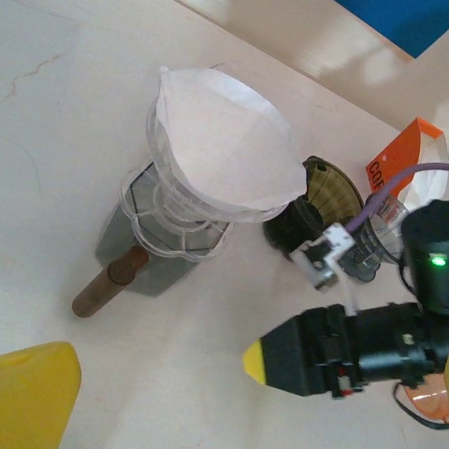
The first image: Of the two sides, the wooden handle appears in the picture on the left.
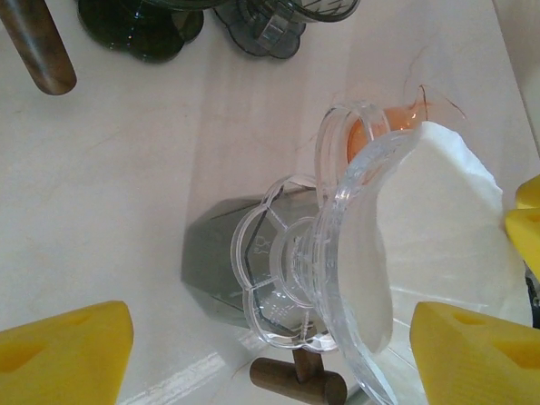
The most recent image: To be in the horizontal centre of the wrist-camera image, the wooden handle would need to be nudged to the right.
